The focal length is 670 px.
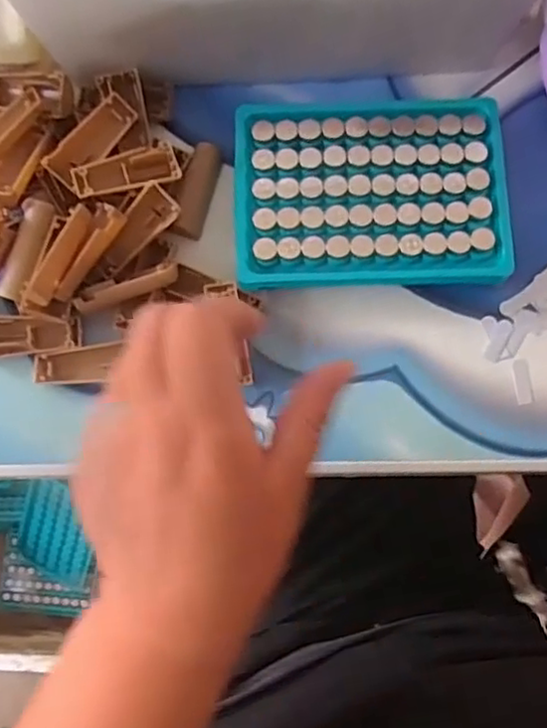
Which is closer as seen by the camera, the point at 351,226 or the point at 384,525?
the point at 351,226

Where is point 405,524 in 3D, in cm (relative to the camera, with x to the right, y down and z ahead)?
(7.2, 8.8, 36.4)

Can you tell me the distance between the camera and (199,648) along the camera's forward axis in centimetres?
22.9

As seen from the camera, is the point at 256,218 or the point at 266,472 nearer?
the point at 266,472

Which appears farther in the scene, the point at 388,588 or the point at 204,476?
the point at 388,588

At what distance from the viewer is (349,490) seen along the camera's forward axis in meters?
0.370

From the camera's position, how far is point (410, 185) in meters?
0.330

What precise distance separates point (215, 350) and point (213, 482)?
0.044 meters

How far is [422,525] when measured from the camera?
1.190ft

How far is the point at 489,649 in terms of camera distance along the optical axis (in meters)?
0.334

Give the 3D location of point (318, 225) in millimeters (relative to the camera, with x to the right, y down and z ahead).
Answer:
(22, -67, 329)

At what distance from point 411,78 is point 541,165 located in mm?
85

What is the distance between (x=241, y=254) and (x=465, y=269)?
0.110 m

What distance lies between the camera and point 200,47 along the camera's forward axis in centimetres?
34.9

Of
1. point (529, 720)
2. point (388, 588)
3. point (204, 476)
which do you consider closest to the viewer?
point (204, 476)

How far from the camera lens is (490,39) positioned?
355mm

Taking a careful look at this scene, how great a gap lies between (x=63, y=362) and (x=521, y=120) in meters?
0.268

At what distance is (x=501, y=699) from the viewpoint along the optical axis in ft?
1.054

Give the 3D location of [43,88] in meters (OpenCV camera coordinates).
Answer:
(-0.117, -0.140, 0.348)

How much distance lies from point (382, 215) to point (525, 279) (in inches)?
3.16

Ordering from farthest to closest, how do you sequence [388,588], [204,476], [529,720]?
1. [388,588]
2. [529,720]
3. [204,476]

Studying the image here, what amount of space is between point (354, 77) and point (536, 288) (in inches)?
5.92

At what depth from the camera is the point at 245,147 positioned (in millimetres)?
341
